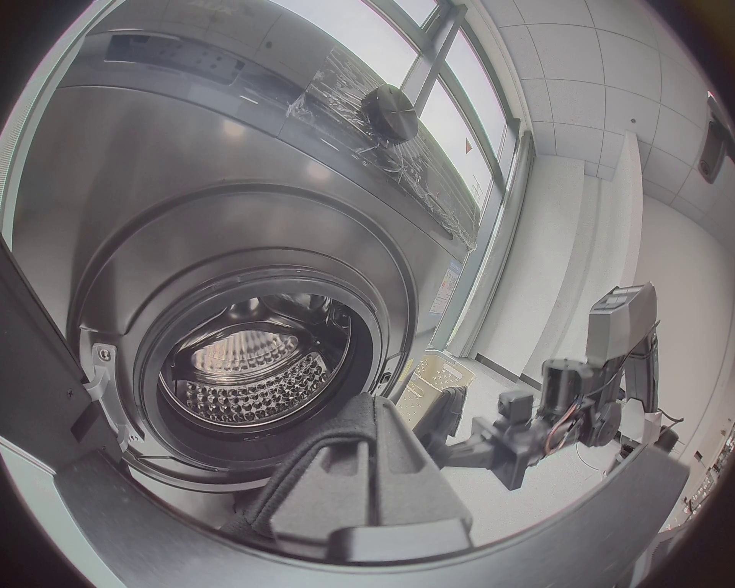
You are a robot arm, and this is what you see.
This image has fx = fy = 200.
Operator: Hey, which is nearer the camera, point (283, 400) or point (499, 271)? Tell me briefly.
Robot: Looks like point (283, 400).
Operator: Estimate the distance between the camera and point (510, 286). Tell me briefly.
Robot: Approximately 187.0 cm.
Operator: Looking at this photo, what's the depth of point (392, 146)? Tell me briefly.
Robot: I'd say 16.7 cm.
Operator: Estimate the camera's range to point (376, 255). Tell me briefly.
Robot: The camera is 22.5 cm from point (376, 255).
